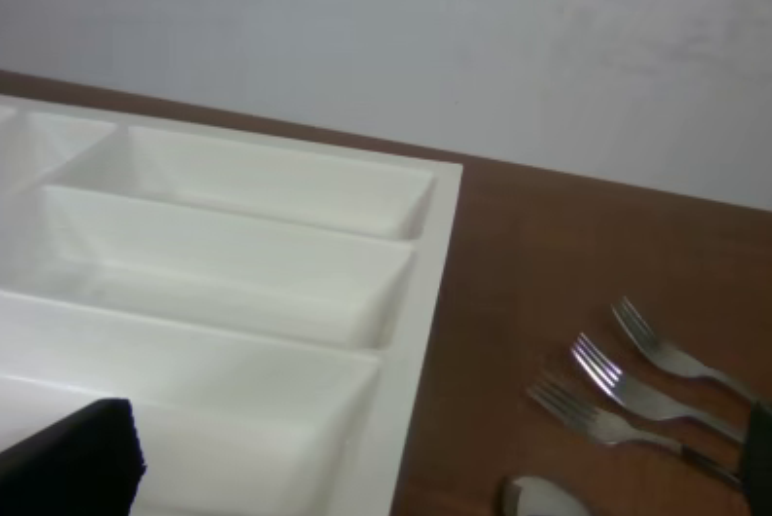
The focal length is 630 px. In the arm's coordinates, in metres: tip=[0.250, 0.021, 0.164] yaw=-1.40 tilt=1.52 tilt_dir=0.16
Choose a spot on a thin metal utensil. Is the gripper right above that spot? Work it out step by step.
Thin metal utensil: pixel (580, 415)
Where the gripper would land: below the picture
Error right in the picture ~ 0.100 m
Error up in the picture ~ 0.182 m
Picture right, in the arm's axes = (cos(yaw), sin(yaw)) = (cos(-1.40), sin(-1.40)) = (0.170, -0.985)
Picture up, in the arm's axes = (-sin(yaw), cos(yaw)) = (0.985, 0.170)
Move = error right * picture right + error up * picture up = 0.100 * (0.170, -0.985) + 0.182 * (0.985, 0.170) = (0.196, -0.068) m
Target = tip + move = (0.250, 0.021) + (0.196, -0.068) = (0.446, -0.047) m
Distance to move = sqrt(0.196**2 + (-0.068)**2) = 0.207 m
Lined up (within 0.02 m)? 0.207 >= 0.02, so no
